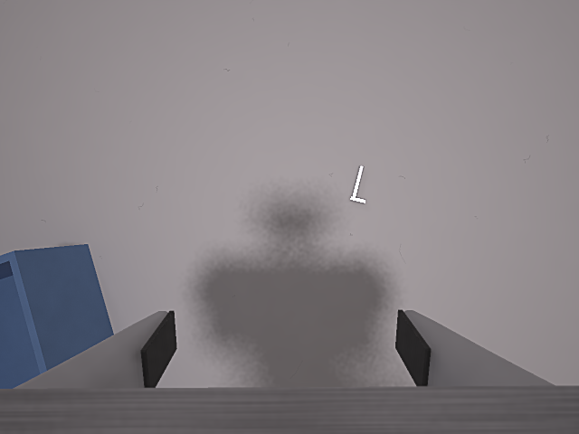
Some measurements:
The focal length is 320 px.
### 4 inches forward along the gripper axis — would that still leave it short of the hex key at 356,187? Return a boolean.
true

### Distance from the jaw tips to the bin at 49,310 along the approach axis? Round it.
roughly 14 centimeters

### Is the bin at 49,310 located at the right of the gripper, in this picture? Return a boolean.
false

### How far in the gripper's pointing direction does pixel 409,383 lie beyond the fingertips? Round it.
roughly 15 centimeters

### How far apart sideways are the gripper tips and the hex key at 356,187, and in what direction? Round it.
7 centimeters right

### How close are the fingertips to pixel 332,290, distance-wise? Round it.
roughly 19 centimeters

